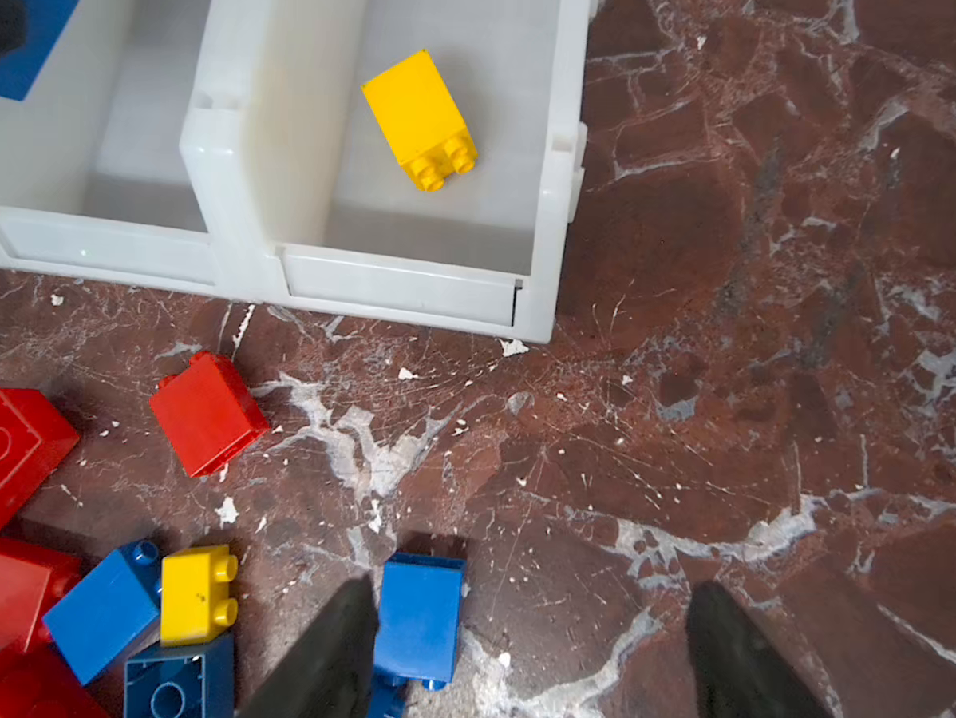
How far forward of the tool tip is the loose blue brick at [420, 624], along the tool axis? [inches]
2.9 in
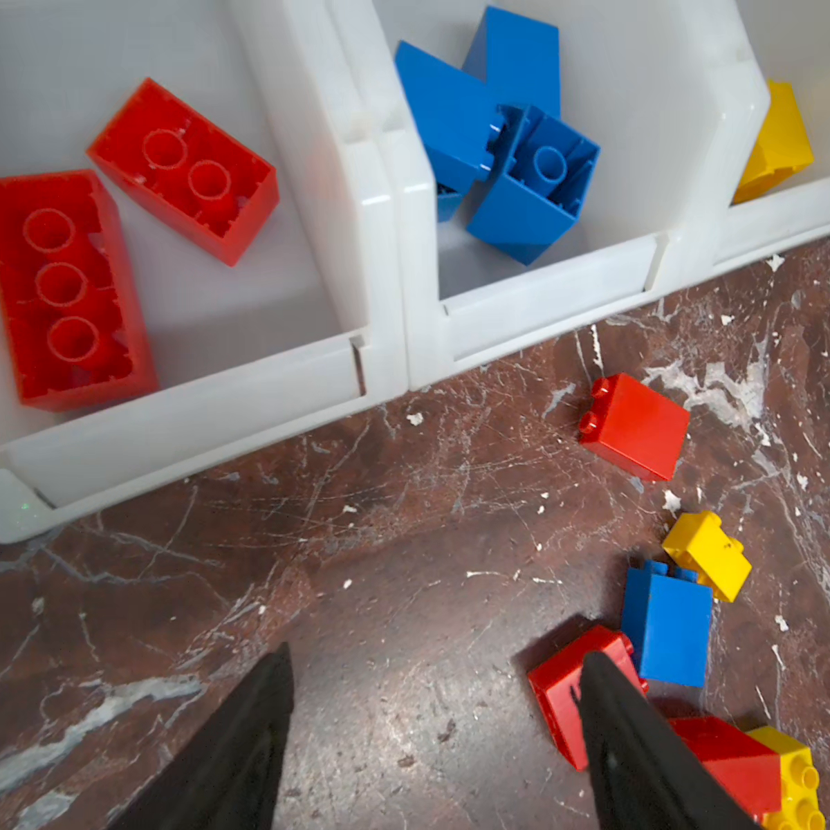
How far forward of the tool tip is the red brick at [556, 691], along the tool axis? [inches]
2.0 in
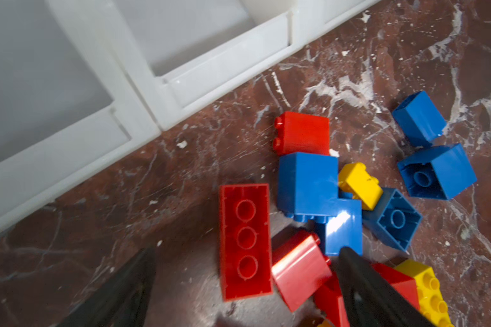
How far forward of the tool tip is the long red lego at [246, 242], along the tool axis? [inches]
1.4 in
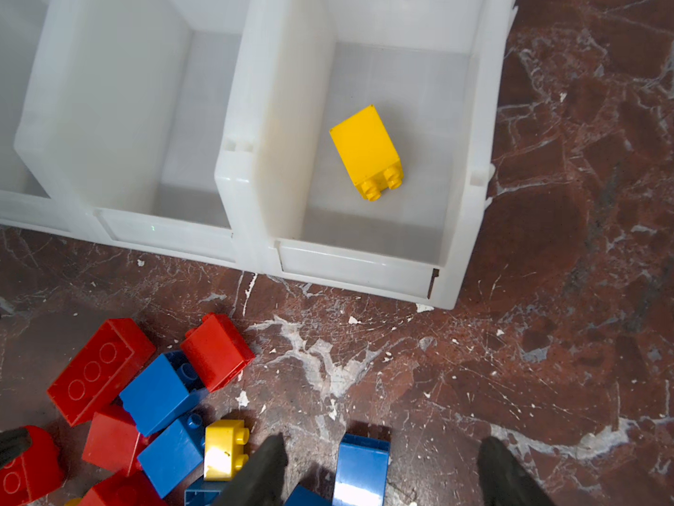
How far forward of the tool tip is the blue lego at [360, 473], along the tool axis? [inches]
2.4 in
